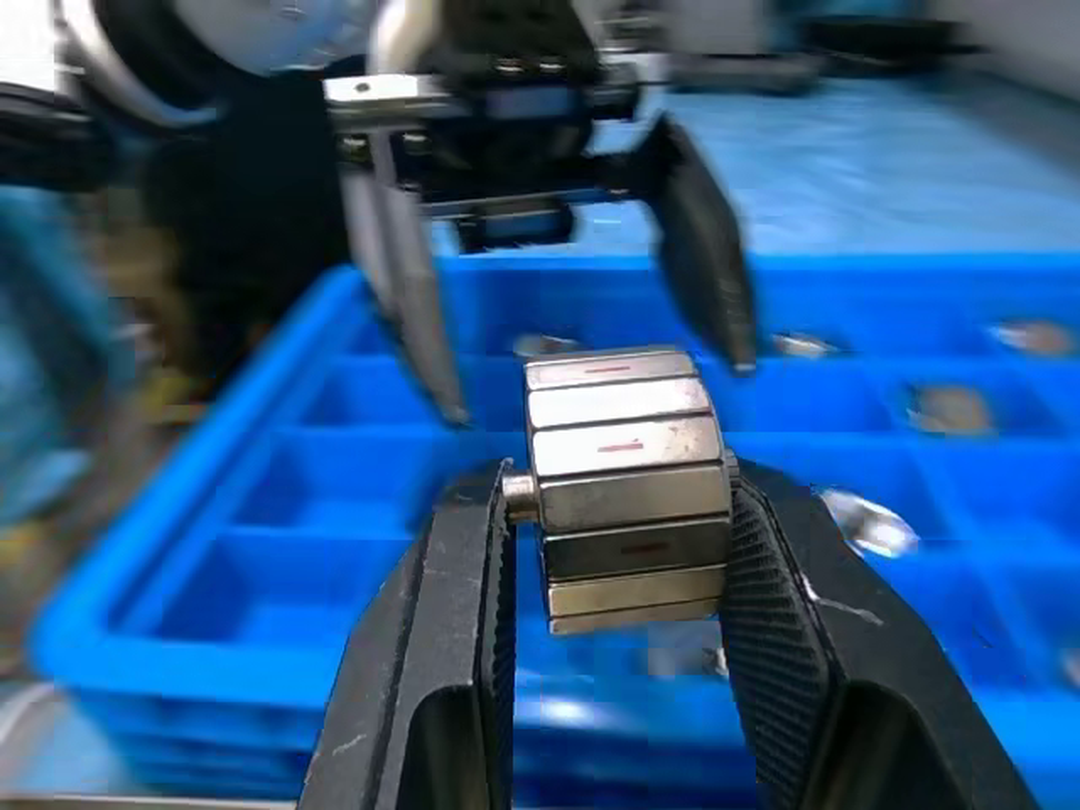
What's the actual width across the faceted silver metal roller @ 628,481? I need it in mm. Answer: About 30 millimetres across.
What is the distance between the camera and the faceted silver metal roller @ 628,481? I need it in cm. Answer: Depth: 8.3 centimetres.
